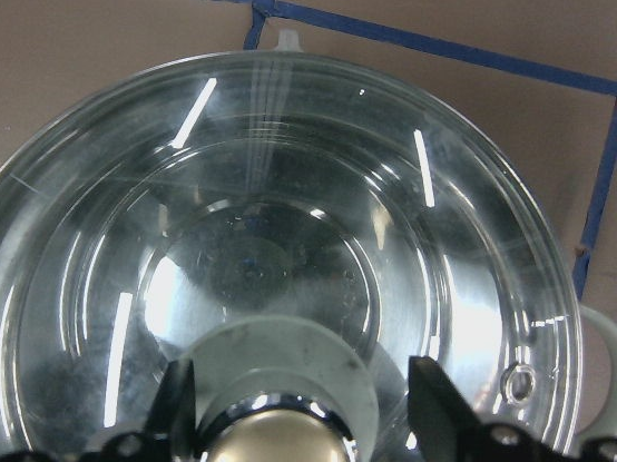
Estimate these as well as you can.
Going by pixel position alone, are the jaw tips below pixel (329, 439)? no
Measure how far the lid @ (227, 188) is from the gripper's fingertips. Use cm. 9.6 cm
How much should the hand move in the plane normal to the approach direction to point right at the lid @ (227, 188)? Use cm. 2.8 cm to the left; 5.2 cm up
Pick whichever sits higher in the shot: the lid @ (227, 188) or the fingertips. the lid @ (227, 188)
